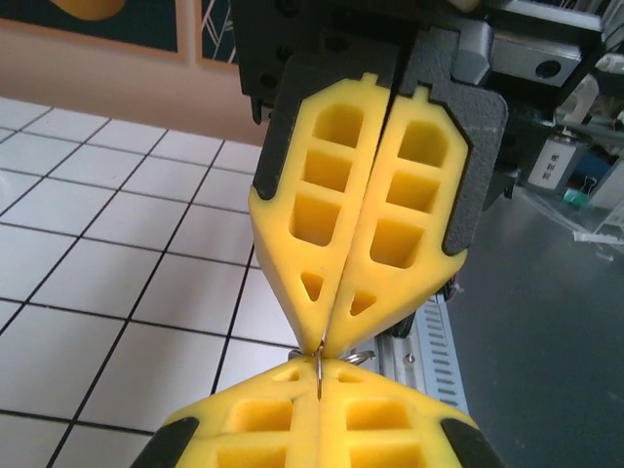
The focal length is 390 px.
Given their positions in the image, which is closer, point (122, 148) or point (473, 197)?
point (473, 197)

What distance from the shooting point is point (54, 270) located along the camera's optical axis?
1.336 ft

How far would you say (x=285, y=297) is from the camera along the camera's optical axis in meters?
0.092

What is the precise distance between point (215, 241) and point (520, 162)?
39.9cm

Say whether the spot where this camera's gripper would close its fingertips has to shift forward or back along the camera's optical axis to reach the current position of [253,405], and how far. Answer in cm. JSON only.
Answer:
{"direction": "back", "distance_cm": 2.2}

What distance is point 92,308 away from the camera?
14.97 inches

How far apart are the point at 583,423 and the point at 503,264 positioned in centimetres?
22.0

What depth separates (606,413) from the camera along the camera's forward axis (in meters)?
0.386

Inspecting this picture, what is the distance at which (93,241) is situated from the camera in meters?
0.447

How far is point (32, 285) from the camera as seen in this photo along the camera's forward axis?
15.33 inches

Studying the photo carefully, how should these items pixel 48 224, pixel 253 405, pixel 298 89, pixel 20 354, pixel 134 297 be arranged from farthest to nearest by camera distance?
pixel 48 224
pixel 134 297
pixel 20 354
pixel 298 89
pixel 253 405

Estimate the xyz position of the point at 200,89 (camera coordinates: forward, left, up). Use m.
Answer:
(0.689, 0.197, 0.264)

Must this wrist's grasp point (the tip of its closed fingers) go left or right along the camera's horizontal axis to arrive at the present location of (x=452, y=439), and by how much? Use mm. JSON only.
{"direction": "right", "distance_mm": 21}

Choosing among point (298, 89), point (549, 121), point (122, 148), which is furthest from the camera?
point (122, 148)

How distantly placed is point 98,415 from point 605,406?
19.00 inches

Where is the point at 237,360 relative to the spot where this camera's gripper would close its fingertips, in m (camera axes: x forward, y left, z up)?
(0.272, 0.070, -0.084)

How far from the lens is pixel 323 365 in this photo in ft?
0.277

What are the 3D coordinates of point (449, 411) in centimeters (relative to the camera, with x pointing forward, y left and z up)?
(6.7, -2.4, -3.1)

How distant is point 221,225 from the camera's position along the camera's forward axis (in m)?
0.506

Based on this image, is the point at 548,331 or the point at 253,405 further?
the point at 548,331

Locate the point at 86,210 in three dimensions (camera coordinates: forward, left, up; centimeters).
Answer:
(48.5, 28.4, 3.3)

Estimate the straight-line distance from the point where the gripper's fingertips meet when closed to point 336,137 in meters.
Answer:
0.060

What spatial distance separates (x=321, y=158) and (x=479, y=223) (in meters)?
0.583

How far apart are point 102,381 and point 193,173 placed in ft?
1.109

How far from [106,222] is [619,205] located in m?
0.759

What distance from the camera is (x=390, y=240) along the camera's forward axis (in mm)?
93

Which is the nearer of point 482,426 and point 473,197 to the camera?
point 473,197
